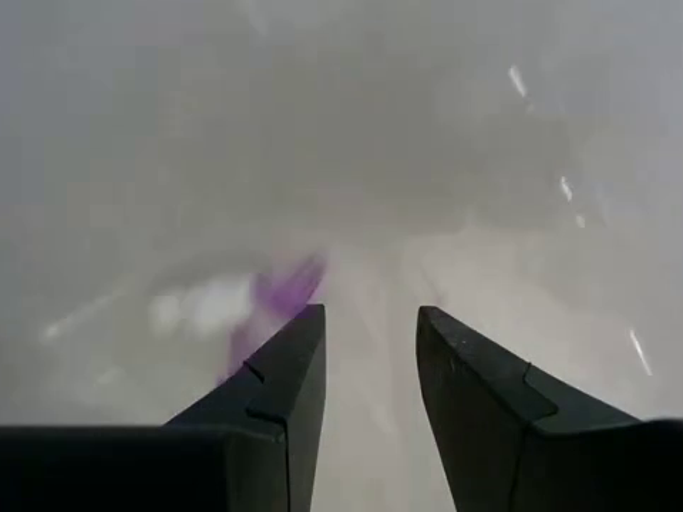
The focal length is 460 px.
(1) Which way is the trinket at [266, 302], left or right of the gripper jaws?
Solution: Left.
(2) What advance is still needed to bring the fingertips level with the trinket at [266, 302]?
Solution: 4.1 cm.
